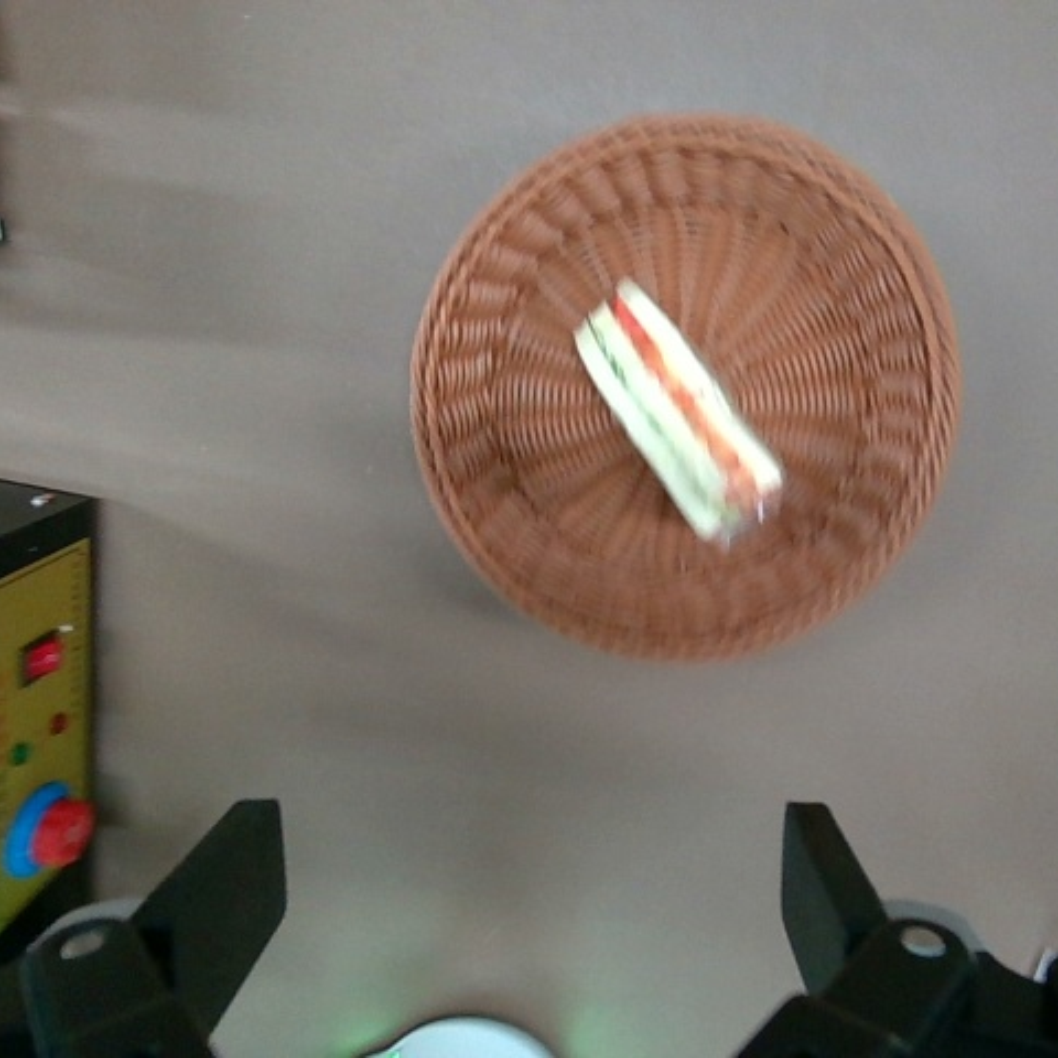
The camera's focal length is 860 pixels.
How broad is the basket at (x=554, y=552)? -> 28.9 cm wide.
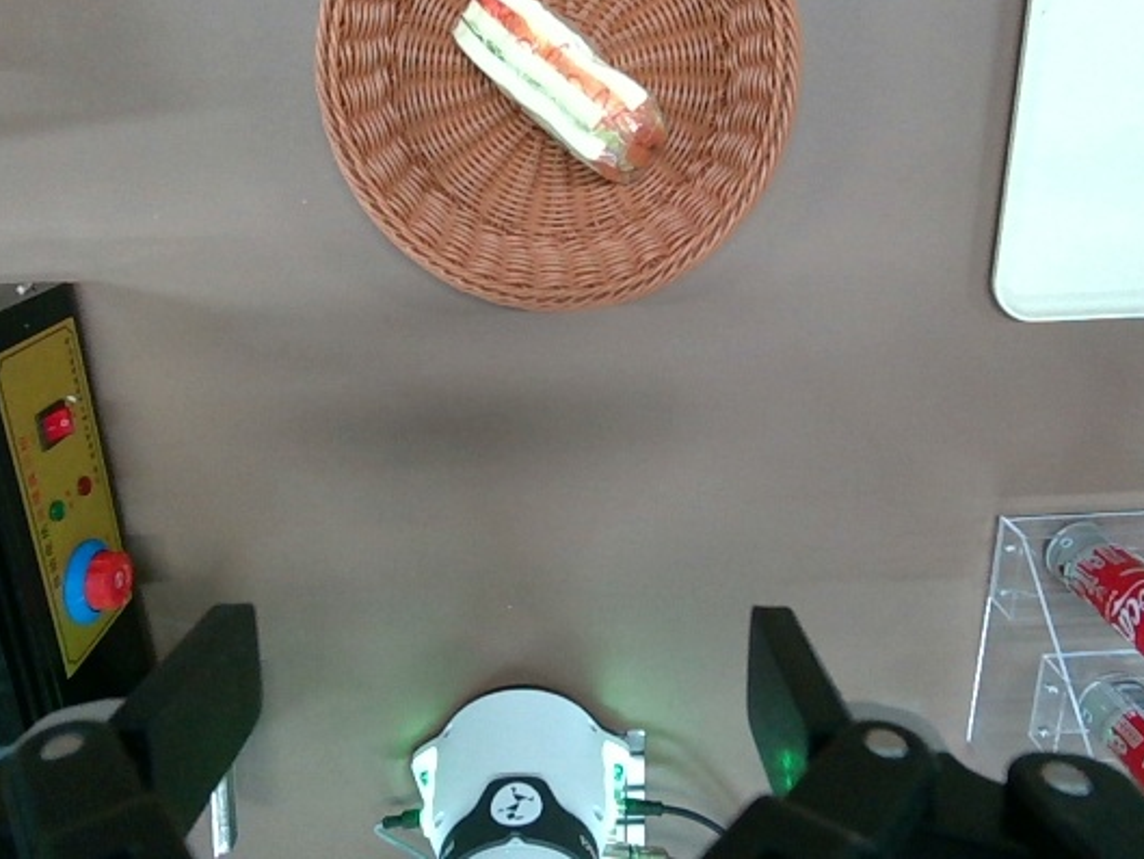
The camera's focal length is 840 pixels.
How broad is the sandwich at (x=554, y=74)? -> 5.1 cm wide.
